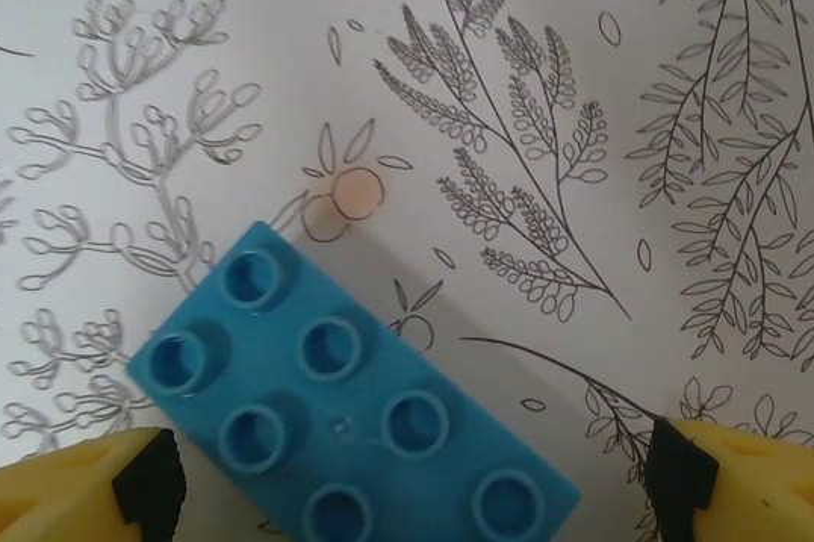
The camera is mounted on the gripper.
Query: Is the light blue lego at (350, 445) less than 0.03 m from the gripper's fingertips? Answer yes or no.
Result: Yes
